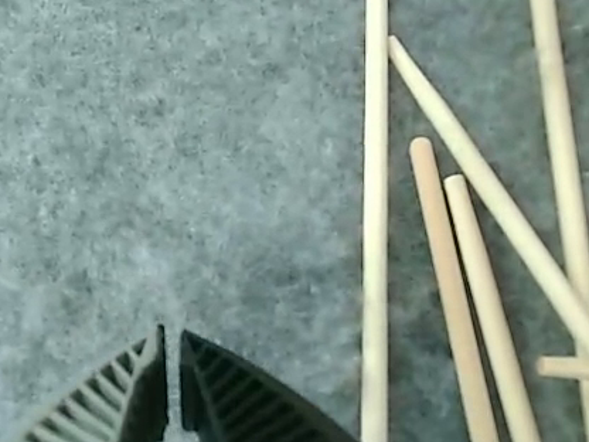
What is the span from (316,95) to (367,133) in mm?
17

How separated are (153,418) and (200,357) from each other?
0.014m

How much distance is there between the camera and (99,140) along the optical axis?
0.548ft

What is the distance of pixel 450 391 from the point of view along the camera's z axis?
15.7cm

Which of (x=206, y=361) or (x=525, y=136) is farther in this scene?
(x=525, y=136)

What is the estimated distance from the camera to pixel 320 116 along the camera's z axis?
16.7 centimetres

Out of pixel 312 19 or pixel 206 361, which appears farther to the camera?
pixel 312 19

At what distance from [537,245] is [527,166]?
0.073ft

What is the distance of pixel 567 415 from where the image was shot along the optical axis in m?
0.155

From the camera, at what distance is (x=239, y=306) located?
0.162 meters

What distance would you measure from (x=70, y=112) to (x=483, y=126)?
0.350 feet

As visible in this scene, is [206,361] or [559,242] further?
[559,242]

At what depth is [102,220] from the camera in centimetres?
16.4

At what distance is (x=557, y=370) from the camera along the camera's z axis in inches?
5.87

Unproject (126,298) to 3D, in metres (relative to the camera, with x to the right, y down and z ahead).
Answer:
(-0.043, 0.020, 0.162)

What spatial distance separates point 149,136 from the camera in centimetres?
16.7

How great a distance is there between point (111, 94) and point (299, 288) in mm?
72

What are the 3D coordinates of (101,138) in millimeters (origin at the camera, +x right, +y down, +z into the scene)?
(-51, -22, 167)

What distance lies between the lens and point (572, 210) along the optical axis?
0.159 meters

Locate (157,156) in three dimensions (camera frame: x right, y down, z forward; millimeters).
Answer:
(-36, -17, 166)

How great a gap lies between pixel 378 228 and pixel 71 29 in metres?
0.098
